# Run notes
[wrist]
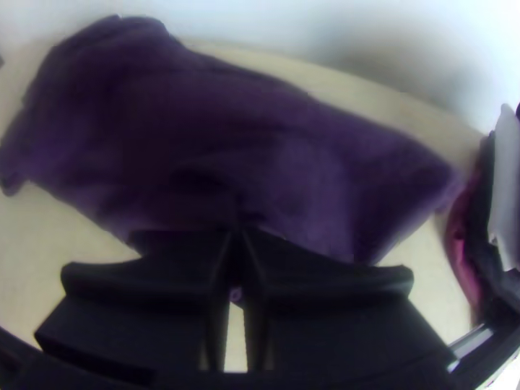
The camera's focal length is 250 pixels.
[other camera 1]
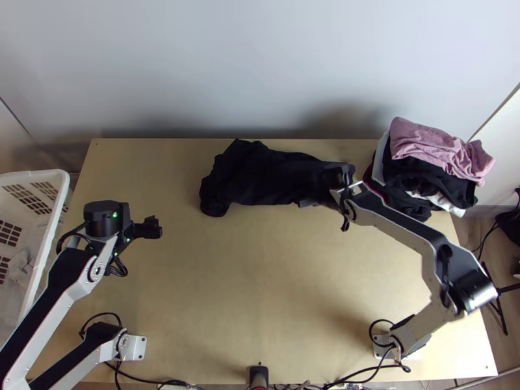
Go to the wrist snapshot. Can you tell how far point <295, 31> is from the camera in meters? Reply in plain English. Point <295, 31> lies at roughly 0.359 m from the camera.
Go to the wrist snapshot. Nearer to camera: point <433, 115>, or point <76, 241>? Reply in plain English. Between point <433, 115> and point <76, 241>, the one closer to the camera is point <76, 241>.
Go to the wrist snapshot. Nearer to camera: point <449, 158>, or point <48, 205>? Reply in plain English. Of point <449, 158> and point <48, 205>, the one in front from the camera's view is point <48, 205>.
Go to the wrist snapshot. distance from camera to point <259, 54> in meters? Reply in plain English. The photo places point <259, 54> at a depth of 0.293 m.
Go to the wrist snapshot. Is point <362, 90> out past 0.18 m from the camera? Yes.
